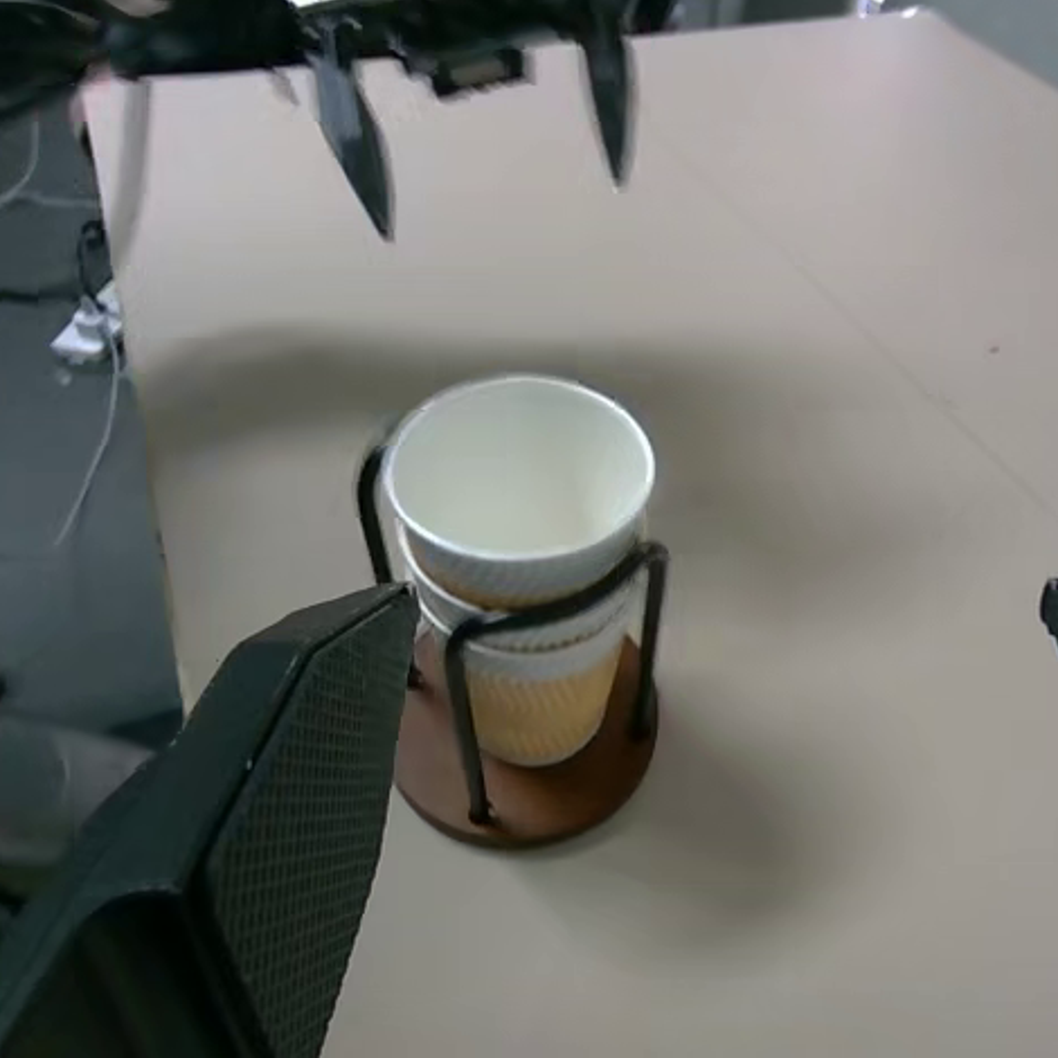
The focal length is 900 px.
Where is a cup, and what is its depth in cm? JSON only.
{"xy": [518, 482], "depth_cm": 27.4}
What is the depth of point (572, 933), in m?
0.286
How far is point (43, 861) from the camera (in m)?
0.433
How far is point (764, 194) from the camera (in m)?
0.602
